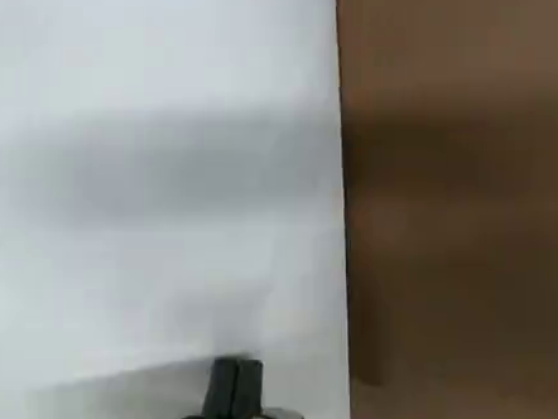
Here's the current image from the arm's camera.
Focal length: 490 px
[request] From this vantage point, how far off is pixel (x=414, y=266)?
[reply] That's 0.162 m.
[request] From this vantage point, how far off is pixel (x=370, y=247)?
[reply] That's 0.172 m.
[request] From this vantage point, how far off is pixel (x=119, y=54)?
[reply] That's 0.146 m.
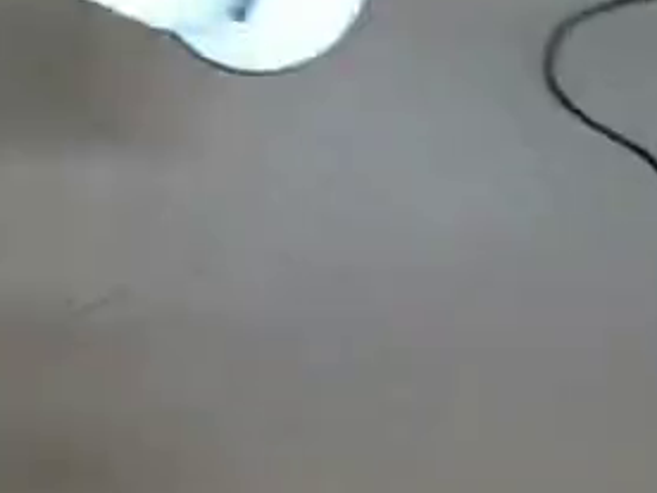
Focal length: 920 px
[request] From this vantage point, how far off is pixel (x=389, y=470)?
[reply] That's 0.615 m.
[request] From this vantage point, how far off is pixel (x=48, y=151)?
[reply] That's 0.582 m.
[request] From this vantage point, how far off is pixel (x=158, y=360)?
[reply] That's 0.593 m.
